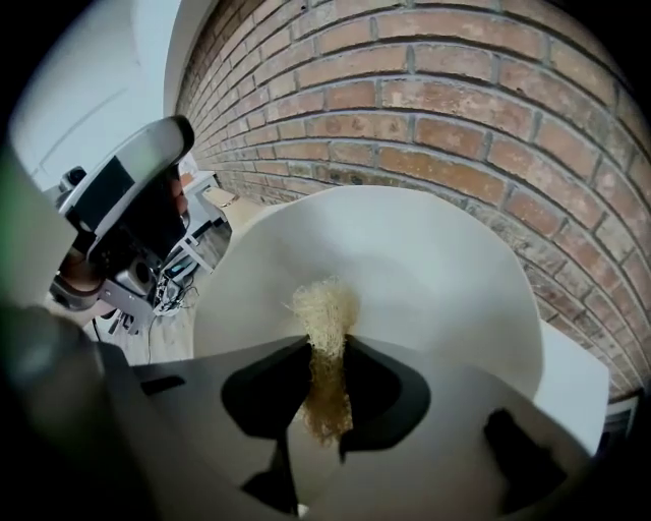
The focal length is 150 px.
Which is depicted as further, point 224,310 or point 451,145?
point 451,145

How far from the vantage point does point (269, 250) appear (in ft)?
0.592

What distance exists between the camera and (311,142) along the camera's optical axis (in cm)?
33.9

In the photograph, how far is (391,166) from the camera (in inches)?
10.39

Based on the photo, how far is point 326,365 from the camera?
0.090m

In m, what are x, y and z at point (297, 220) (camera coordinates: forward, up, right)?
(0.194, 0.053, -0.039)

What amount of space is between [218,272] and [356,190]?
7.83 inches

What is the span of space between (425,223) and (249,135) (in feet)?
2.200

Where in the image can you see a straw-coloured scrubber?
[327,311]

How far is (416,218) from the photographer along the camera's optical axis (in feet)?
0.598

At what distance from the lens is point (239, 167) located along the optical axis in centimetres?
68.1

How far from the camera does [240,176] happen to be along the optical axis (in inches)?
29.24

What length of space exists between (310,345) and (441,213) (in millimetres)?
209

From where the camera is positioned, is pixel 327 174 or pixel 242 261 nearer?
pixel 242 261

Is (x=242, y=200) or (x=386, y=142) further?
(x=386, y=142)

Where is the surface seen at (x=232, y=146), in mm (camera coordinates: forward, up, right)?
(582, 569, -470)

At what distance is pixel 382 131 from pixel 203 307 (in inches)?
14.70

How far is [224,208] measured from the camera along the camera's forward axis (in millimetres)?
195
